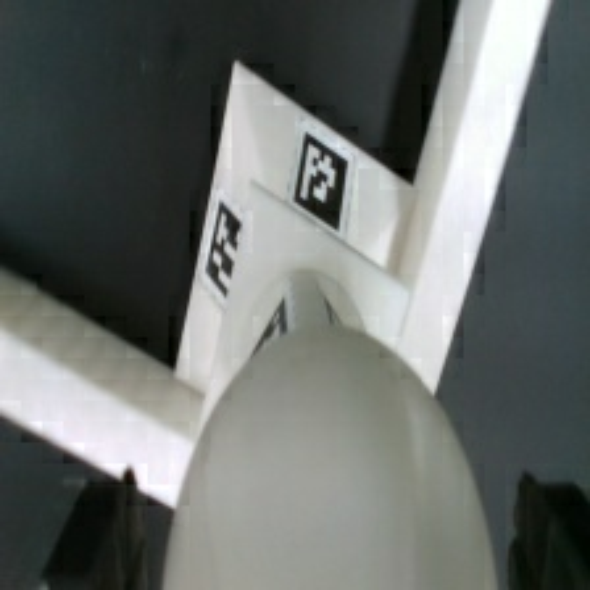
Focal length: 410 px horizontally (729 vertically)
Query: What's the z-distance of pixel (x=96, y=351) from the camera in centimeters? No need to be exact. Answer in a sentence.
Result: The estimated depth of pixel (x=96, y=351) from the camera is 19 centimeters.
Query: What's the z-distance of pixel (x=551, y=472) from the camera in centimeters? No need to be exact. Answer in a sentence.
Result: The estimated depth of pixel (x=551, y=472) from the camera is 23 centimeters.
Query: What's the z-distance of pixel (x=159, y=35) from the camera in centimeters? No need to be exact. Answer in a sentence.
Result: The estimated depth of pixel (x=159, y=35) from the camera is 18 centimeters.
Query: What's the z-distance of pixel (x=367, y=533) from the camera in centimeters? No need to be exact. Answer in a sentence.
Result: The estimated depth of pixel (x=367, y=533) from the camera is 6 centimeters.
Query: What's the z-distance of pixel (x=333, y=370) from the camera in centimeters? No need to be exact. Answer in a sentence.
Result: The estimated depth of pixel (x=333, y=370) from the camera is 7 centimeters.
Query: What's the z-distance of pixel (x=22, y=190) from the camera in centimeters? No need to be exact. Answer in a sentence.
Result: The estimated depth of pixel (x=22, y=190) from the camera is 18 centimeters.
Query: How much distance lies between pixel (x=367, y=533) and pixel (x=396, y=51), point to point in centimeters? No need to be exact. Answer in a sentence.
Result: The actual distance between pixel (x=367, y=533) and pixel (x=396, y=51) is close to 15 centimeters.
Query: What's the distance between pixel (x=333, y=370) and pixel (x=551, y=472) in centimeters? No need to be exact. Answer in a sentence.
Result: The actual distance between pixel (x=333, y=370) and pixel (x=551, y=472) is close to 21 centimeters.
